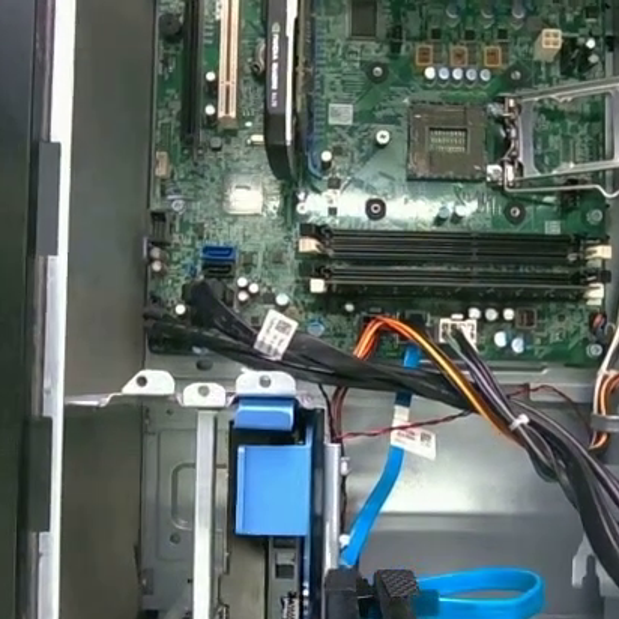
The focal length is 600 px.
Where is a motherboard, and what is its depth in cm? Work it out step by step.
Location: (334, 134)
Endpoints: (152, 183), (579, 183)
Size in pixels = 579 - 152 = 427 px
Real size ≈ 22.5 cm
Distance = focal length · real size / size in pixels = 600 · 22.5 / 427 = 31.6 cm
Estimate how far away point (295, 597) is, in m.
0.18
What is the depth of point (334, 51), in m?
0.32
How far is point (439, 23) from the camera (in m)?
0.32
